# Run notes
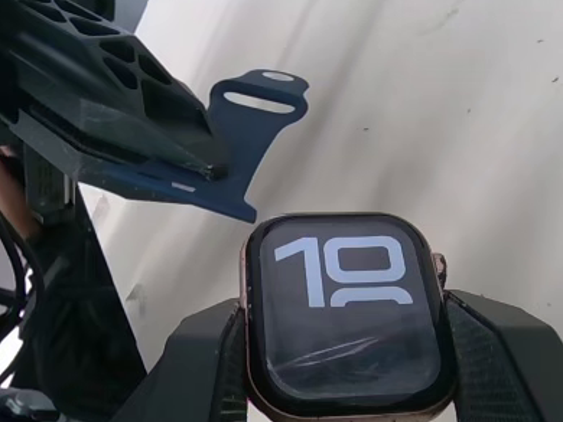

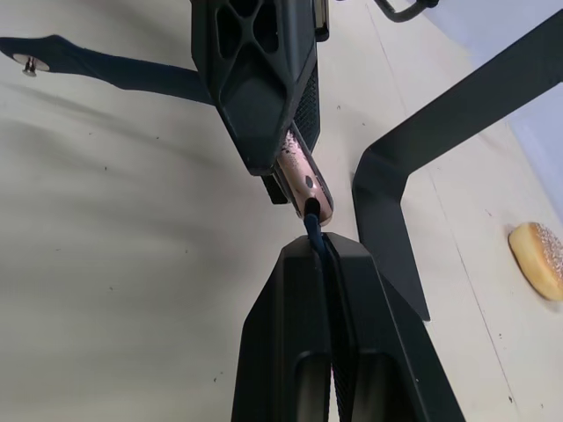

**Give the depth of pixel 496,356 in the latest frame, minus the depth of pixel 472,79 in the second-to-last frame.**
6.9 centimeters

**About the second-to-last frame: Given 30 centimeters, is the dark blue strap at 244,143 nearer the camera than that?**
Yes

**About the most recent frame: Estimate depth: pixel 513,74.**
Approx. 19.3 centimeters

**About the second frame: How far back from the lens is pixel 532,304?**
Approx. 35.4 centimeters

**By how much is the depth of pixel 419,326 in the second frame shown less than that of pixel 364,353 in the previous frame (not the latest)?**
2.5 centimeters

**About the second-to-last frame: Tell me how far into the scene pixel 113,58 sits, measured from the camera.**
Approx. 11.5 centimeters

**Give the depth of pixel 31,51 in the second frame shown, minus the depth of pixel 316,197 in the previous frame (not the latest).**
-14.0 centimeters

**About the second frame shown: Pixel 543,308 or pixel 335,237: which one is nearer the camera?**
Pixel 335,237

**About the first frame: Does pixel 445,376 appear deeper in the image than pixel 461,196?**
No

